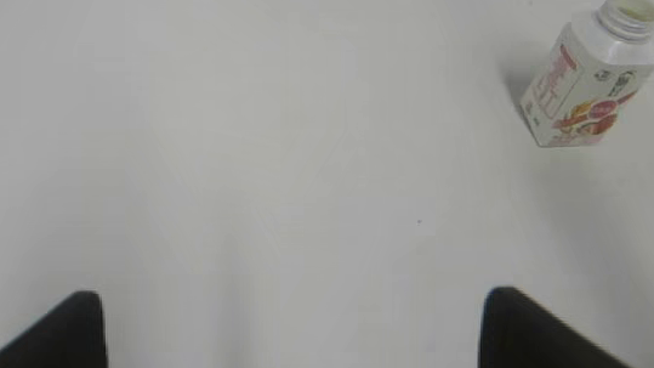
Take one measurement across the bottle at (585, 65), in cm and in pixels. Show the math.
Actual size ≈ 6.3 cm
Edges: (556, 43), (628, 98)
Size in the image = √((628 − 556)² + (98 − 43)²) = 91 px
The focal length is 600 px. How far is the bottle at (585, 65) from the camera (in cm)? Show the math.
Depth = focal length × actual size / size in the image = 600 × 6.3 / 91 = 41.5 cm
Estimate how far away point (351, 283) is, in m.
0.39
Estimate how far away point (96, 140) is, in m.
0.45
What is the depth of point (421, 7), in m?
0.57
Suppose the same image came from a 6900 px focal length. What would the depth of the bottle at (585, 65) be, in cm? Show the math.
Depth = focal length × actual size / size in the image = 6900 × 6.3 / 91 = 477.7 cm
